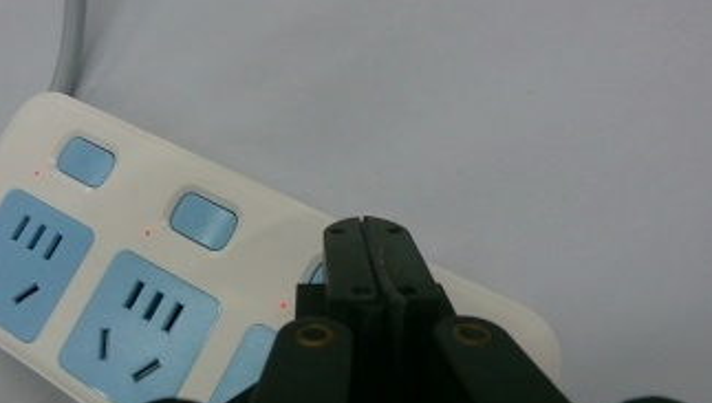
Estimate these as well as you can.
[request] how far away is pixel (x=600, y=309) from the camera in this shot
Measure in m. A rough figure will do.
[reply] ~0.14 meters
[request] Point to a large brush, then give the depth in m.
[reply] can't see any large brush
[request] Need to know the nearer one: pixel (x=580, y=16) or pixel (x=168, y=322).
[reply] pixel (x=168, y=322)
